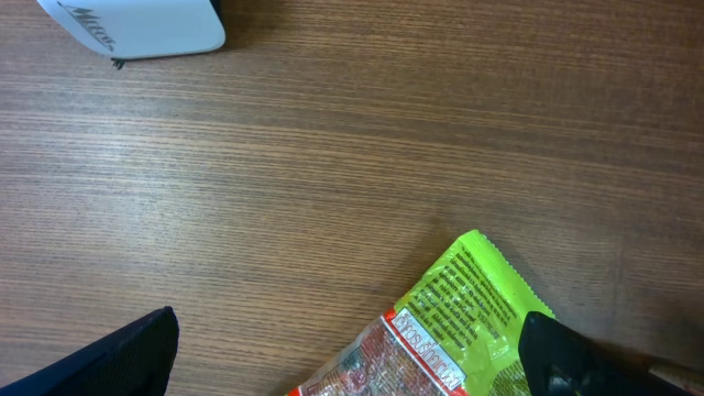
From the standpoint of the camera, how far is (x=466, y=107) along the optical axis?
232 mm

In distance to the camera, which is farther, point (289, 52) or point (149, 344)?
point (289, 52)

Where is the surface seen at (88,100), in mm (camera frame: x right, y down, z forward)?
(-174, -64, 237)

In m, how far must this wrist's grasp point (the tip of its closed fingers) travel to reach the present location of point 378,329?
0.121

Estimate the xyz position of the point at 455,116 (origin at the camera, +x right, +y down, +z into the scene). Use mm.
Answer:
(70, -53, 232)

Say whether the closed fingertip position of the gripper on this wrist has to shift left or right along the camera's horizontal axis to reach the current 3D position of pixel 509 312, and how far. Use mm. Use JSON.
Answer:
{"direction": "right", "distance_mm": 90}

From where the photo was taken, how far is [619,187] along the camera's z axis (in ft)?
0.746

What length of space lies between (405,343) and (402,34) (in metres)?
0.193

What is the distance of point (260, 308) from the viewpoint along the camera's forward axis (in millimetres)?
226

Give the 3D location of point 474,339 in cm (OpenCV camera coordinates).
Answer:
(6.9, 7.8, 19.4)

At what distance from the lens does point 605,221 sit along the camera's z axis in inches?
8.91

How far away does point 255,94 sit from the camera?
0.771 feet

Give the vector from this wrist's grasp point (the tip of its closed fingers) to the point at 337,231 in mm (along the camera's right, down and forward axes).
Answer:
(-7, -13, 134)

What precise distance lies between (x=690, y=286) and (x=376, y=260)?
0.198 m

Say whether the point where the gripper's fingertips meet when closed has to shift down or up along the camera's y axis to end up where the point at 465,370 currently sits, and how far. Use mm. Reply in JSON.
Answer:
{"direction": "down", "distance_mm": 59}

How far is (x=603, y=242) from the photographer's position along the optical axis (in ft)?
0.740

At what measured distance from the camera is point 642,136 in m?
0.229

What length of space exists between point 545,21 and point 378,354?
23.8 centimetres

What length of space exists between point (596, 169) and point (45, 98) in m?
0.367

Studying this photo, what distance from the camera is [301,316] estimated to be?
0.226 m

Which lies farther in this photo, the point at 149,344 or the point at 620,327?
the point at 620,327

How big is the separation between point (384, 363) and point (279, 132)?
0.505ft

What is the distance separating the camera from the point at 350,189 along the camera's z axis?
0.230 metres

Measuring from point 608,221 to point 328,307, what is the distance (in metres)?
0.187
